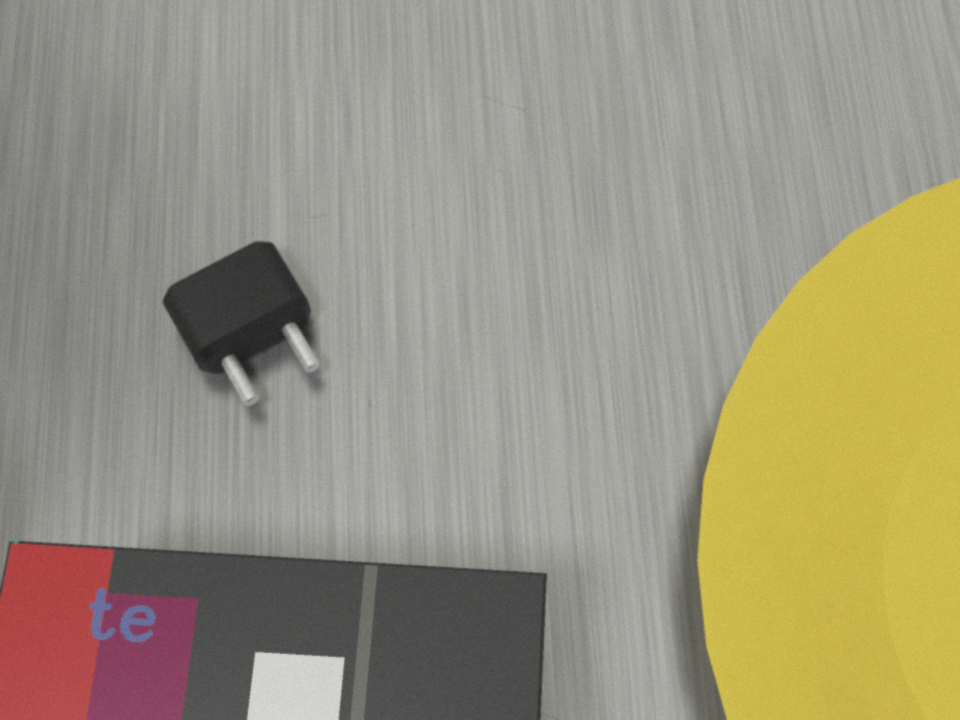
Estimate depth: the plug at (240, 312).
I'd say 14.5 inches.
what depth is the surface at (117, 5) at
The surface at (117, 5) sits about 16.8 inches away.
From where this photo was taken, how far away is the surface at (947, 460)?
The camera is 14.4 inches from the surface at (947, 460).
